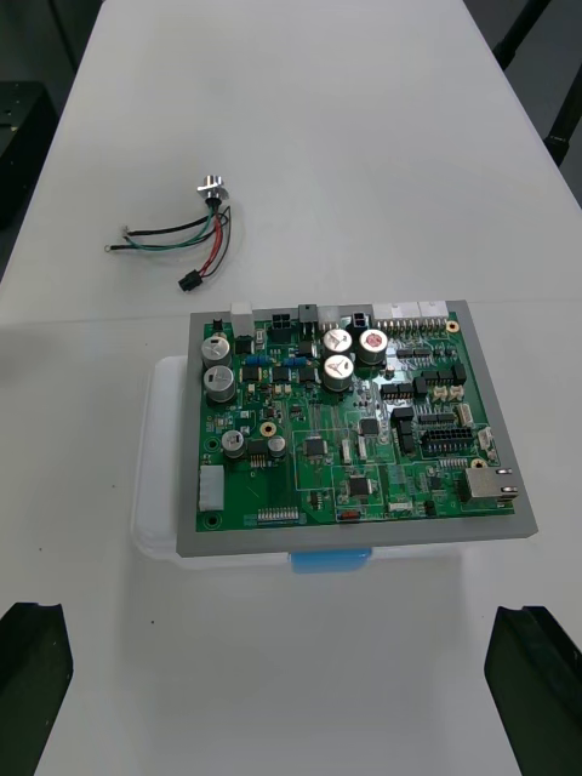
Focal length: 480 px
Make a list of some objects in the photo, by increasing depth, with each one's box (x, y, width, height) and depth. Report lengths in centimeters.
1. green circuit board: [196, 314, 318, 217], 27.4 cm
2. wire harness with connector: [104, 176, 128, 116], 58.1 cm

